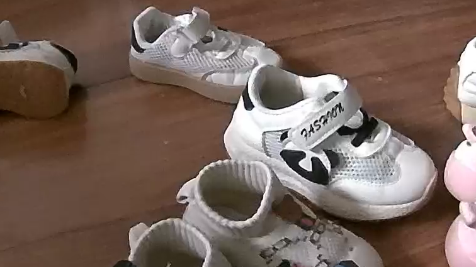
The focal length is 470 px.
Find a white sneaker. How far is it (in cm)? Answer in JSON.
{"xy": [308, 128], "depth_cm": 30.8}
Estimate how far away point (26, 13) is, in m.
0.607
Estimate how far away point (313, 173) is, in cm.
30.7
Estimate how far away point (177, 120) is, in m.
0.419
